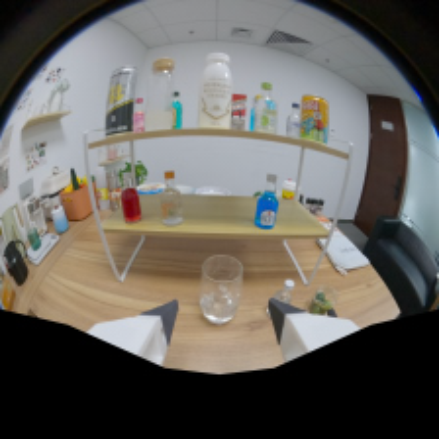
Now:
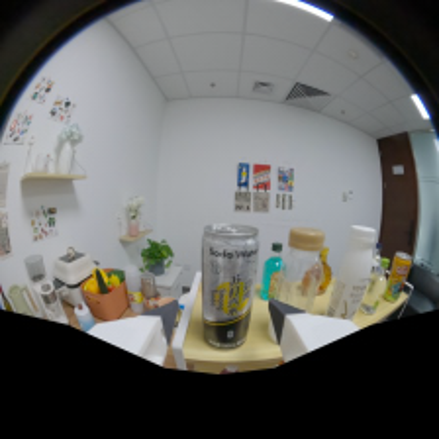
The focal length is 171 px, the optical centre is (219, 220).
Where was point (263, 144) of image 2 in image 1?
[240, 77]
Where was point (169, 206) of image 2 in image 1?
hidden
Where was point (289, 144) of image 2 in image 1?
[267, 78]
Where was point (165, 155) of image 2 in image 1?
[145, 92]
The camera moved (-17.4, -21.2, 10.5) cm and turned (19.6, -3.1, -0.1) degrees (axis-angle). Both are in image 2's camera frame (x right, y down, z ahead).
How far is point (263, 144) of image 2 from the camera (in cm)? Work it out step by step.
Match in image 1: (240, 77)
Lens distortion: too large to triangulate
Depth ≈ 185.4 cm
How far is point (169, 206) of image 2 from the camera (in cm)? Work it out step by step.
Match in image 1: hidden, so can't triangulate
Depth ≈ 198.0 cm
